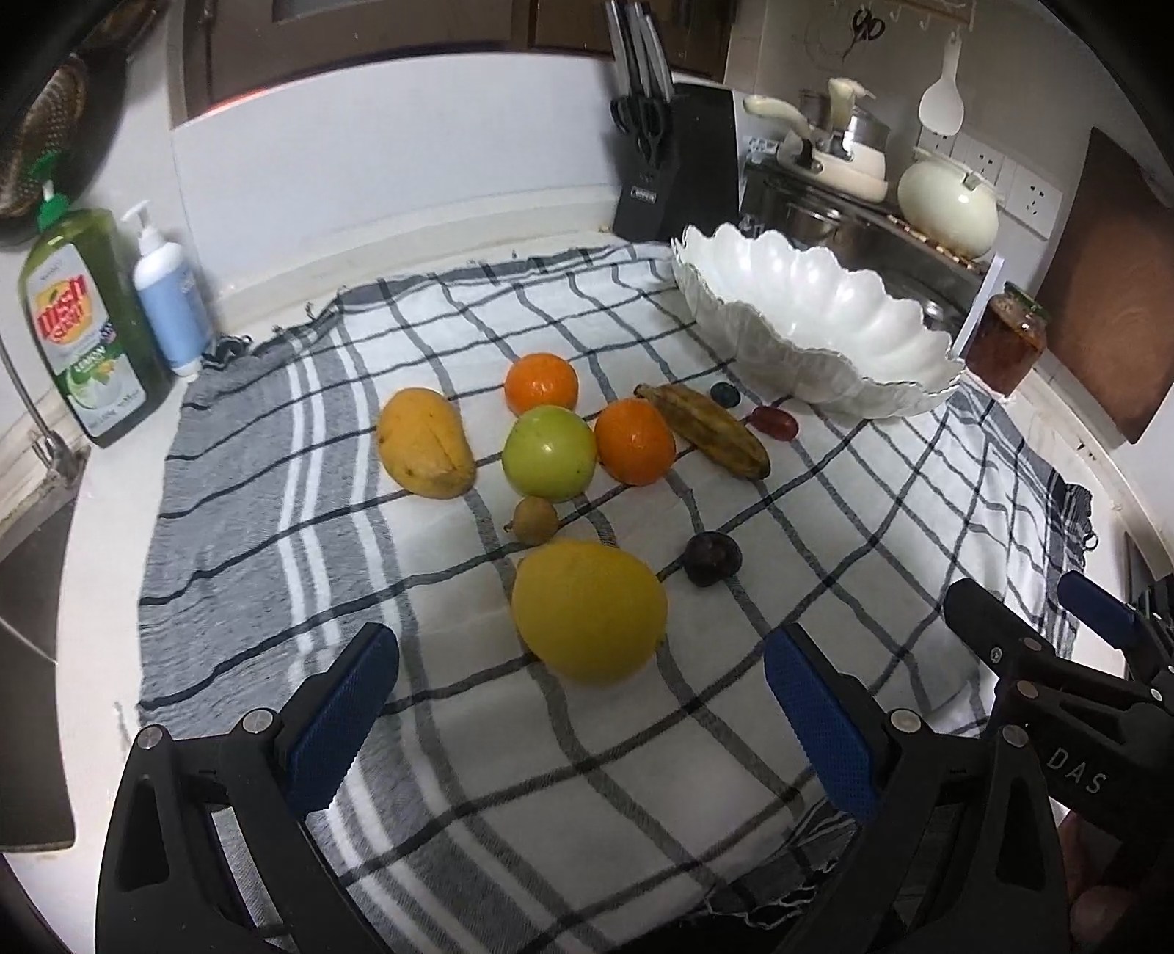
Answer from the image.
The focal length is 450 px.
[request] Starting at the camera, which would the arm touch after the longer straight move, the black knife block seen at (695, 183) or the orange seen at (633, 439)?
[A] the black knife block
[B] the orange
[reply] [A] the black knife block
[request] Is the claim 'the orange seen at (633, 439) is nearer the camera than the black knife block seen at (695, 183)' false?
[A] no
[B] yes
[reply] [A] no
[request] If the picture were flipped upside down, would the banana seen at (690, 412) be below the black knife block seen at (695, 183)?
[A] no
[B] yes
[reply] [A] no
